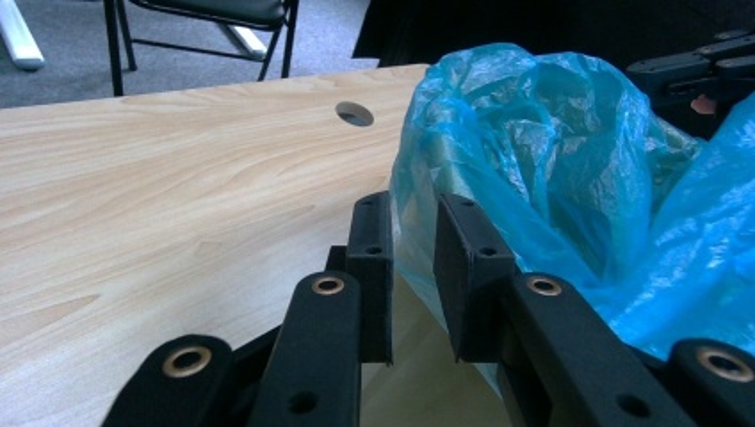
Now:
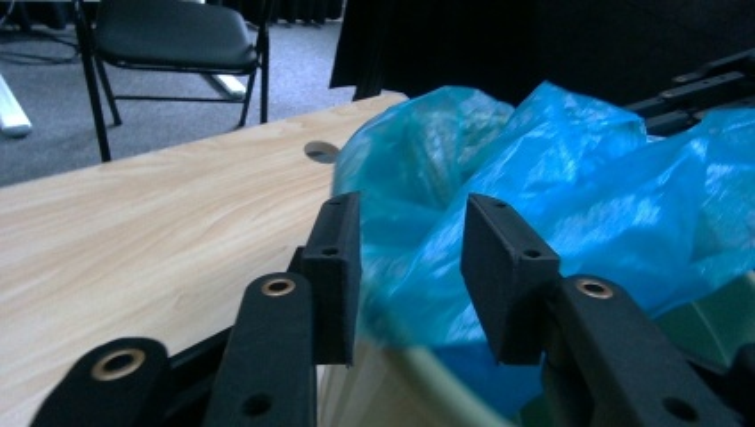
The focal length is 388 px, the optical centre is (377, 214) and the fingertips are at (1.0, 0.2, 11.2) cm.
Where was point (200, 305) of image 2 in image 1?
[222, 254]
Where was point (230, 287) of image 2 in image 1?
[255, 240]
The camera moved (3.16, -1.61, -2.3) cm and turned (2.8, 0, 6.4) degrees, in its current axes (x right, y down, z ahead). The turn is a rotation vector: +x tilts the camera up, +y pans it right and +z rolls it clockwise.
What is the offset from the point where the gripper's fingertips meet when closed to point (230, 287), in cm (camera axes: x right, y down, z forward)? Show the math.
In image 1: (255, 240)
Lens distortion: small
Without the rotation = (255, 240) rotated by (-2.8, 0, -6.4) degrees = (259, 273)
Shift in x = 259 - 230 = 29 px
Pixels from centre = 259 - 377 = -118 px
Depth = (focal length × move right - pixels from centre × move ahead) / shift = (388 × 3.16 - (-118) × (-2.3)) / 29 = (1226.08 - 271.4) / 29 = 954.68 / 29 = 32.9 cm
Right of the camera = (x - centre x) × depth / focal length = (230 - 377) × 32.9 / 388 = -12.5 cm
Down from the camera = (y - centre y) × depth / focal length = (287 - 214) × 32.9 / 388 = 6.2 cm
Offset = (right, down, depth) - fingertips = (-12.5, 6.2, 32.9) - (1.0, 0.2, 11.2) = (-13.5, 6.0, 21.7) cm
Between the fingers? no
